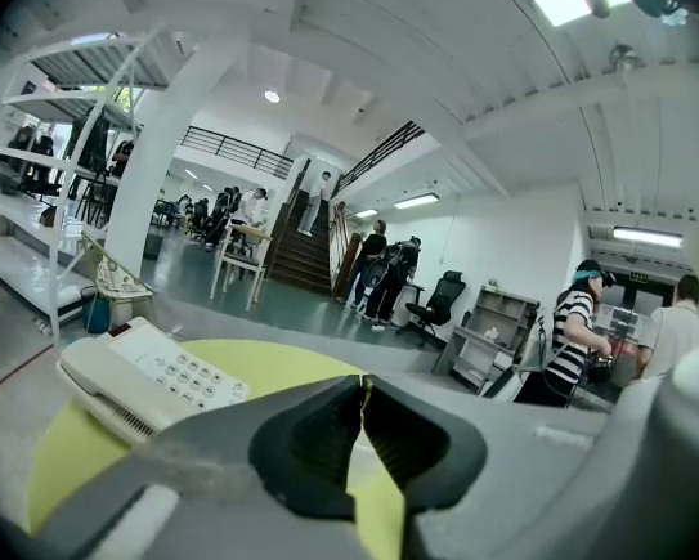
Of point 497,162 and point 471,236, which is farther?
point 471,236

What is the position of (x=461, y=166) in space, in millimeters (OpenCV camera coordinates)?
(1517, -1535, 2179)

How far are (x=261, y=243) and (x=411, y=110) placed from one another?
2644 mm

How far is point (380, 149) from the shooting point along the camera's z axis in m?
3.662

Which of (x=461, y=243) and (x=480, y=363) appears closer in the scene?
(x=480, y=363)

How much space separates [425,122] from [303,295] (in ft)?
8.644

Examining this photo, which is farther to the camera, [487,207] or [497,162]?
[487,207]

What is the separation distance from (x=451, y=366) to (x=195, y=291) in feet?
9.836

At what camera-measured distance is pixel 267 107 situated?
4727 millimetres

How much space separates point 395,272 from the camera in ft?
8.539

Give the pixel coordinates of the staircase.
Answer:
[307,258]

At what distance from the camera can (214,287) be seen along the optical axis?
4.856ft

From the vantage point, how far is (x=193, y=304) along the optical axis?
50.39 inches

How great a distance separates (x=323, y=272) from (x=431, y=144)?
2781 millimetres

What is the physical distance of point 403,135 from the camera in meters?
2.852

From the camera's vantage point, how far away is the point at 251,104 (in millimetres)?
4565

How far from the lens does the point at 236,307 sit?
5.155ft

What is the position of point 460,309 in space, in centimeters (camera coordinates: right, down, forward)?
(150.4, 41.2, 242.0)
